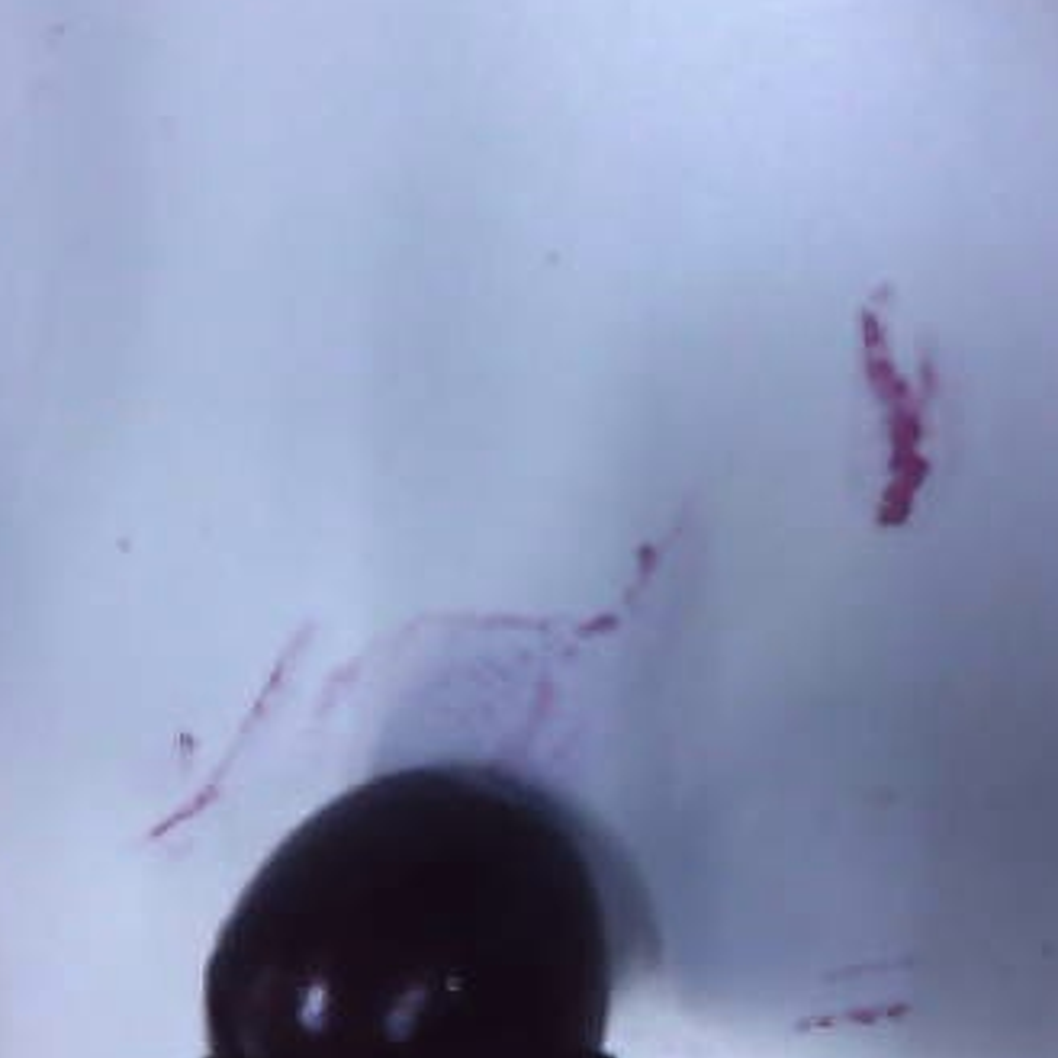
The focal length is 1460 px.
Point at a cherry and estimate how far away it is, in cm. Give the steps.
Pixel: (410, 959)
Opposite edges: (207, 990), (606, 990)
Size in the image = 606 - 207 = 399 px
Actual size ≈ 2.8 cm
Distance = focal length × actual size / size in the image = 1460 × 2.8 / 399 = 10.2 cm
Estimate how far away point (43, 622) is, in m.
0.12
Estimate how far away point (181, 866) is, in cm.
12.5
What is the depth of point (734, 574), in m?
0.11
